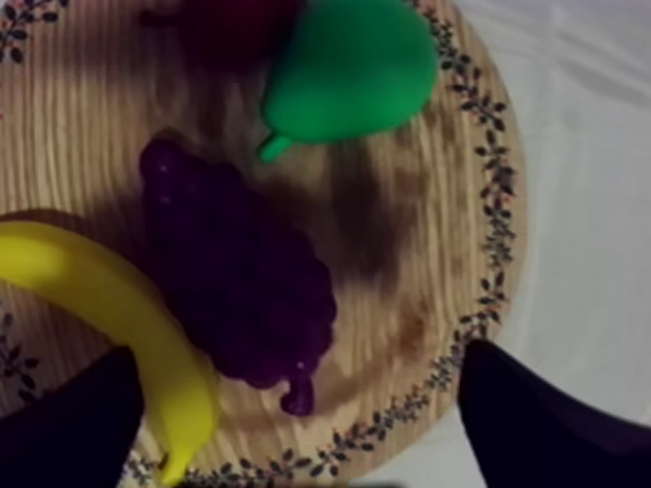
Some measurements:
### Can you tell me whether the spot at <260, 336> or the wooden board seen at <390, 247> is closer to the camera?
the spot at <260, 336>

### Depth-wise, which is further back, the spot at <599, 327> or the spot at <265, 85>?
the spot at <599, 327>

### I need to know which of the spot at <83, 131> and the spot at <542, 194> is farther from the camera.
the spot at <542, 194>

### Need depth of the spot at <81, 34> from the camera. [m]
0.190 meters

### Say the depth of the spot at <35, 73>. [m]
0.185 meters

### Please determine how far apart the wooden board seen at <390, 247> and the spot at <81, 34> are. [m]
0.180 meters

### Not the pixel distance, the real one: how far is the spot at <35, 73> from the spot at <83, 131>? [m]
0.036 meters

